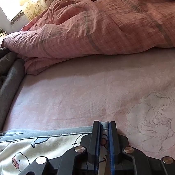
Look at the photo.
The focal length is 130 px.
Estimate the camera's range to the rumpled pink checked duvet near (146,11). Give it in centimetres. Estimated at 16.2 cm.
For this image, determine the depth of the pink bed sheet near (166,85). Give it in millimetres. Roughly 120 mm.
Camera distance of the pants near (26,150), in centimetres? Approximately 13.2 cm.
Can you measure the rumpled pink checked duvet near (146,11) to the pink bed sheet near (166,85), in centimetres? Just about 13.1 cm.
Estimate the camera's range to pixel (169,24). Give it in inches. The camera is 5.3 in from pixel (169,24).
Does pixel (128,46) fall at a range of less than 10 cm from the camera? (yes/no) no
